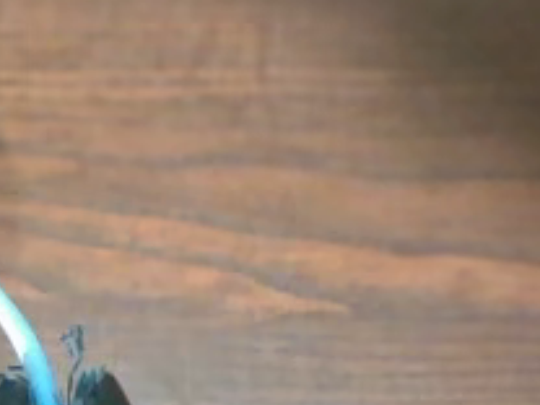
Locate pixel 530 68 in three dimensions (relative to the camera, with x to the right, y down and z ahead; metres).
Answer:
(0.087, -0.048, 0.326)

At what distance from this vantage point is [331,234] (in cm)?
31.6

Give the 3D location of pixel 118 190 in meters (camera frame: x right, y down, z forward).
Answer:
(-0.057, -0.004, 0.317)

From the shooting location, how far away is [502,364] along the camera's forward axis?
310mm

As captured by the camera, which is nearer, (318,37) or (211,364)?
(211,364)

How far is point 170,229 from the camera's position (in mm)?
315

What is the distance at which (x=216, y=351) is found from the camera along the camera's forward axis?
0.309m

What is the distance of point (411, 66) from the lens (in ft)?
1.072

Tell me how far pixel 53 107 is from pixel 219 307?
0.100 meters

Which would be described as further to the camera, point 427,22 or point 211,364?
point 427,22

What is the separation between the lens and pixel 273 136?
32.2 cm

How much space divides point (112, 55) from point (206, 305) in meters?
0.103

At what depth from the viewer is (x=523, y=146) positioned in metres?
0.322

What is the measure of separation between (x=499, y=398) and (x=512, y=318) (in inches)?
1.05

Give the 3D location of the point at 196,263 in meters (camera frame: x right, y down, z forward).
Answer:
(-0.028, 0.022, 0.314)

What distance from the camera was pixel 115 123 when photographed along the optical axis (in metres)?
0.322

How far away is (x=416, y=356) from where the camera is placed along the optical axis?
12.20 inches

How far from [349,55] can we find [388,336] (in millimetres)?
101

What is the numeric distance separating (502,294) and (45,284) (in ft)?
0.517

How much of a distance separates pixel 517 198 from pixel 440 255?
3.2 cm
